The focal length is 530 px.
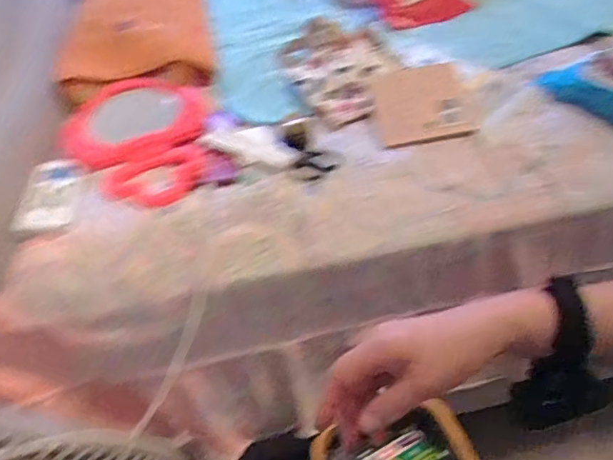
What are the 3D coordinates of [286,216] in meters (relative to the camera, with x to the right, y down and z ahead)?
(-0.023, -0.016, 0.628)

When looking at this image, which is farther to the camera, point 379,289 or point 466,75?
point 466,75

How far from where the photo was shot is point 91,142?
0.699 meters

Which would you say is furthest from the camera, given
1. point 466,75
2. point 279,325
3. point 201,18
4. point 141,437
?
point 201,18

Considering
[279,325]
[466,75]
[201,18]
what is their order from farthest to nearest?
1. [201,18]
2. [466,75]
3. [279,325]

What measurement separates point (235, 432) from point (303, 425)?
9.4cm

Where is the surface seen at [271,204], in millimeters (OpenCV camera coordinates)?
(-42, -30, 633)

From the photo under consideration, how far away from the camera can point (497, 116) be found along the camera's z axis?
0.699 m

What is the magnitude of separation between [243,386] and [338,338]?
0.450ft

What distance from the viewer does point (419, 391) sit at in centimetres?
37.5

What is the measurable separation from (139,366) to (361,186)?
0.342 meters

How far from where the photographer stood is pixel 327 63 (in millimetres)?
762

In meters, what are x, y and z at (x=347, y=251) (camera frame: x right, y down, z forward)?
(0.047, 0.025, 0.610)

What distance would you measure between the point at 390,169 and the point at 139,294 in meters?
0.331

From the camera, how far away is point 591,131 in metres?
0.676

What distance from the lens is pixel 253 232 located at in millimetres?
617

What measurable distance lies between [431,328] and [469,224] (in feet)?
0.888

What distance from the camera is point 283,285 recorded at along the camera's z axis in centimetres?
61.3

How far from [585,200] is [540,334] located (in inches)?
13.04

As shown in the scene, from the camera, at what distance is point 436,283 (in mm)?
660

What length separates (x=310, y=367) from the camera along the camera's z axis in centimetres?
69.4

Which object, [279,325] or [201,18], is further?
[201,18]
